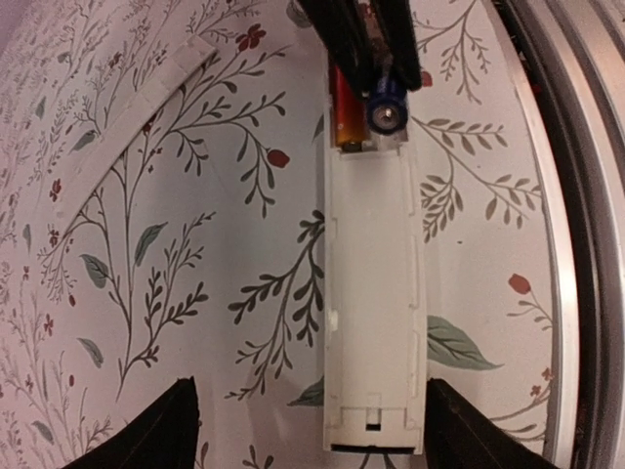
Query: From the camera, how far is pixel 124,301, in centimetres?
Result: roughly 14.6 cm
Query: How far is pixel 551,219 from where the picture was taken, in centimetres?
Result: roughly 9.9 cm
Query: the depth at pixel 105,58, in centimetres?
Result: roughly 20.3 cm
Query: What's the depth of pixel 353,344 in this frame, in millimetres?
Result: roughly 88 mm
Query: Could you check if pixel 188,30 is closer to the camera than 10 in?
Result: yes
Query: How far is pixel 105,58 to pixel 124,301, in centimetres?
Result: roughly 19.1 cm
